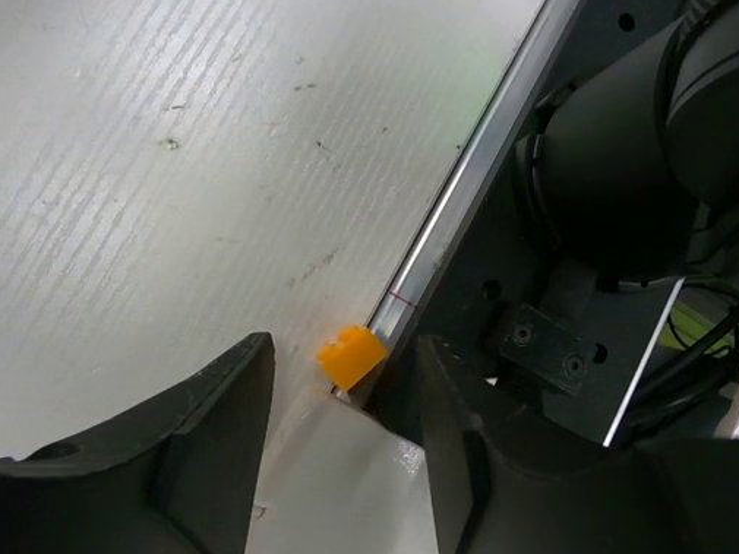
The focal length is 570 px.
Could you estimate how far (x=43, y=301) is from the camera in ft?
0.496

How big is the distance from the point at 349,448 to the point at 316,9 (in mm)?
131

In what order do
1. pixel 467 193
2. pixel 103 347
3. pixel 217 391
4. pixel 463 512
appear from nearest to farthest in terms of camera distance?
1. pixel 463 512
2. pixel 217 391
3. pixel 103 347
4. pixel 467 193

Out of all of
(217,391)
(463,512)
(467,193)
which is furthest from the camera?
(467,193)

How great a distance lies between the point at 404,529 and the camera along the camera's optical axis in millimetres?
167

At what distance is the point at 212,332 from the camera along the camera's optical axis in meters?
0.160

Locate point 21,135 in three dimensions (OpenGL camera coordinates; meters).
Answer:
(-0.093, 0.038, -0.153)

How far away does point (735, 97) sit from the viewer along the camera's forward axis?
0.072 metres

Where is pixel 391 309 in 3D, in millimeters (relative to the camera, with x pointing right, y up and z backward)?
(7, -10, -170)

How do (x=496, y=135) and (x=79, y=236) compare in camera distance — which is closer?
(x=79, y=236)

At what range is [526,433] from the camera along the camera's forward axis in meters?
0.082

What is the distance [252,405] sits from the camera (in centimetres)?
11.9

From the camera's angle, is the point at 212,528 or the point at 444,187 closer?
the point at 212,528

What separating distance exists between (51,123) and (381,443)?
12.8 centimetres

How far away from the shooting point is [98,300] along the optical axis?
15.4cm

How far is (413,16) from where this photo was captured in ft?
0.593

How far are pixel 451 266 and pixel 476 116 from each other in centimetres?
5.1

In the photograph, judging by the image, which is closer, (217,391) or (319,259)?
(217,391)

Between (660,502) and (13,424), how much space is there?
0.526 ft

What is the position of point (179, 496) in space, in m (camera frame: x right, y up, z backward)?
(-0.025, -0.029, -0.074)

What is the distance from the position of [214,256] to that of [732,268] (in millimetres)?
124

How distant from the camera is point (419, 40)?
18.0 centimetres
